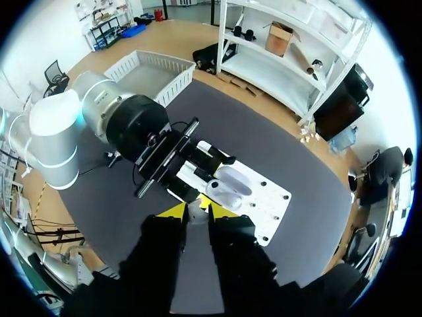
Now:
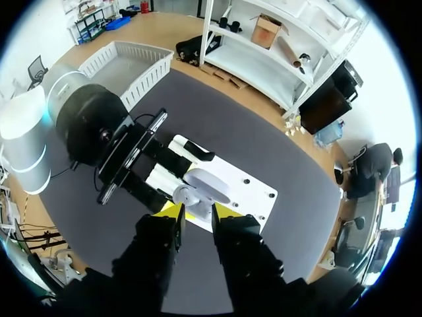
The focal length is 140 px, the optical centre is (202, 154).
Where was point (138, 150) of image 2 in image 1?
[174, 151]
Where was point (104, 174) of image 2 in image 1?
[144, 171]
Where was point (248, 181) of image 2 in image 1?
[264, 183]
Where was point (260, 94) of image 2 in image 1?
[276, 101]
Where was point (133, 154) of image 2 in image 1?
[170, 155]
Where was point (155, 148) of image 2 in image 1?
[190, 150]
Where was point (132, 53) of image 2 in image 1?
[154, 63]
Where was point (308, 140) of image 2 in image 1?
[323, 147]
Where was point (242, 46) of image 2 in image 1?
[257, 54]
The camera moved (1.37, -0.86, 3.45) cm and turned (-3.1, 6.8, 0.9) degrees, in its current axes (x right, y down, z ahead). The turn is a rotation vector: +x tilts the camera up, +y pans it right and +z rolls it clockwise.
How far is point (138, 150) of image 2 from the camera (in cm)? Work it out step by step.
In image 1: (174, 151)
Lens distortion: too large to triangulate
Depth ≈ 14.3 cm
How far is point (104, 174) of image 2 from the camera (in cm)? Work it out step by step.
In image 1: (144, 171)
Lens distortion: too large to triangulate
Depth ≈ 12.1 cm
